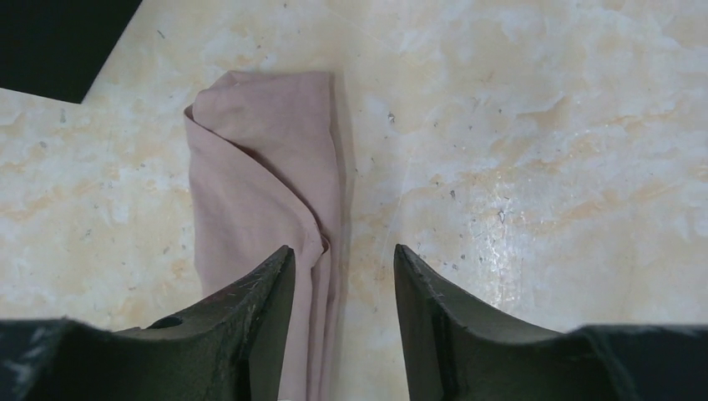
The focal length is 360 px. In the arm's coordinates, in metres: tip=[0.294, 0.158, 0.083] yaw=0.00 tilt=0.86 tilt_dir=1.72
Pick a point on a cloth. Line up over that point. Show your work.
Cloth: at (264, 173)
Spot straight below the gripper: (366, 234)
Gap right in the picture: about -0.059 m
Gap up in the picture: about 0.036 m
Picture right, in the arm's axes = (cos(yaw), sin(yaw)) = (cos(0.00), sin(0.00)) = (1.000, 0.000)
Picture up, in the arm's axes = (-sin(yaw), cos(yaw)) = (0.000, 1.000)
Move = gap right * picture right + gap up * picture up = -0.059 * (1.000, 0.000) + 0.036 * (0.000, 1.000) = (-0.059, 0.036) m
Goal = tip + move = (0.294, 0.158) + (-0.059, 0.036) = (0.235, 0.194) m
Length of the move = sqrt((-0.059)^2 + 0.036^2) = 0.069 m
Lined up before moving (within 0.02 m)? 0.069 >= 0.02, so no
